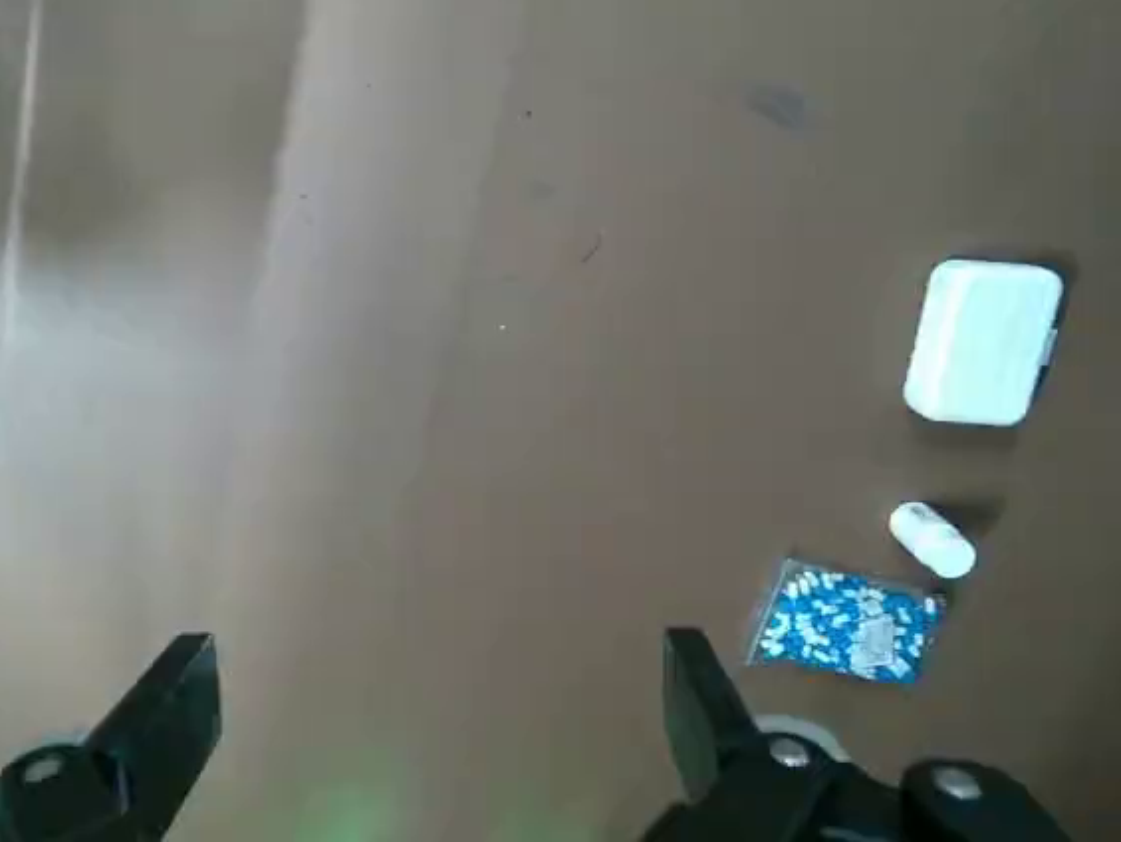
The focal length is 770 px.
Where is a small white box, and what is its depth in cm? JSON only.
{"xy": [987, 326], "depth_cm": 49.6}
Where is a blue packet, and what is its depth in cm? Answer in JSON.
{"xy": [836, 622], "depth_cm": 58.5}
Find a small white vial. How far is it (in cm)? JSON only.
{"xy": [919, 529], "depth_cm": 54.4}
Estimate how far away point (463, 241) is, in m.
0.51
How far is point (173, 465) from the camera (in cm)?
55.6
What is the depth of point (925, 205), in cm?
50.9
